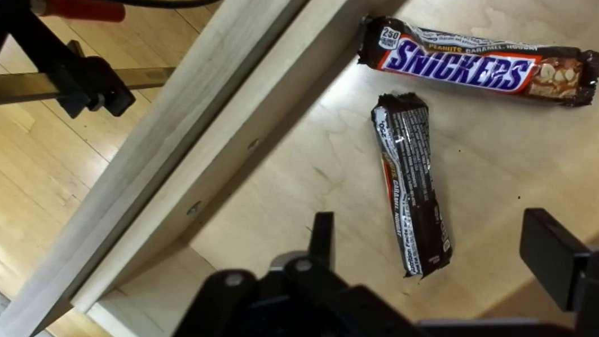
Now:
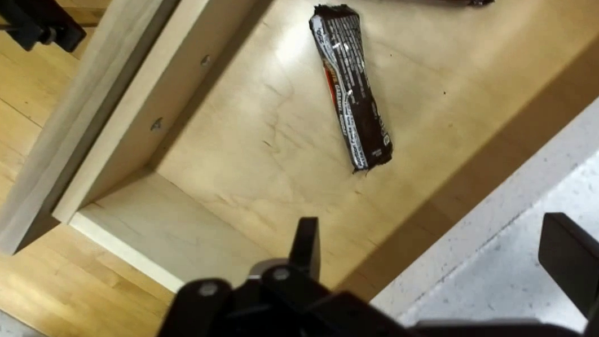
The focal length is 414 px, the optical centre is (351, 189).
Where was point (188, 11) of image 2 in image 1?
[239, 110]
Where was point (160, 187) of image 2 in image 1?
[191, 265]
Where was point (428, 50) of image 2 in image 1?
[504, 149]
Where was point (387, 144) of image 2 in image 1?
[447, 249]
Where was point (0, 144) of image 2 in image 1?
[56, 163]
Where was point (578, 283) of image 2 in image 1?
on the gripper
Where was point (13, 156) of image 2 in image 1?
[66, 175]
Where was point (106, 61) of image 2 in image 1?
[142, 160]
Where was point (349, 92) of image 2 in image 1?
[409, 193]
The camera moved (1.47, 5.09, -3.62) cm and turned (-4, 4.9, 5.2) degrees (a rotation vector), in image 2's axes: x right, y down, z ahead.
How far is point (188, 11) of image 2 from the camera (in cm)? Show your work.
Same point in image 1: (239, 110)
Lens distortion: small
Corrected for the turn = (239, 110) rotated by (4, -4.9, -5.2) degrees = (190, 90)
Disparity in y = 90 - 11 = 79 px
Pixels from centre = 90 - 189 = -99 px
Depth = (focal length × move down - pixels from centre × move ahead) / disparity = (414 × 5.09 - (-99) × (-3.62)) / 79 = (2107.26 - 358.38) / 79 = 1748.88 / 79 = 22.1 cm
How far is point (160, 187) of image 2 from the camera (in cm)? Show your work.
Same point in image 1: (191, 265)
Lens distortion: small
Corrected for the turn = (191, 265) rotated by (4, -4.9, -5.2) degrees = (158, 254)
Disparity in y = 254 - 187 = 67 px
Pixels from centre = 254 - 189 = 65 px
Depth = (focal length × move down - pixels from centre × move ahead) / disparity = (414 × 5.09 - 65 × (-3.62)) / 67 = (2107.26 - (-235.3)) / 67 = 2342.56 / 67 = 35.0 cm
